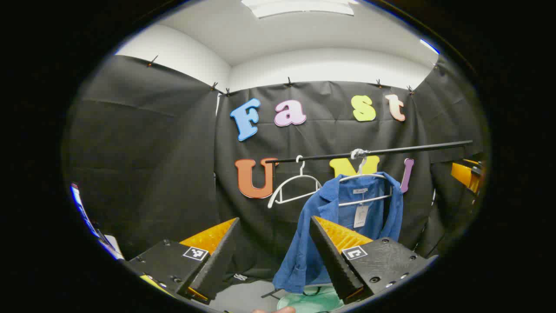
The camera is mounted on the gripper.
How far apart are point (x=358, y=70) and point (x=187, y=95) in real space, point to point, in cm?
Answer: 189.9 cm
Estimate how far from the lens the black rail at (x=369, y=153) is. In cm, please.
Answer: 35.7 cm
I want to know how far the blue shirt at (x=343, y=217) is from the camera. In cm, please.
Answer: 37.2 cm
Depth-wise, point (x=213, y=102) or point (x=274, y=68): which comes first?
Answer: point (x=213, y=102)
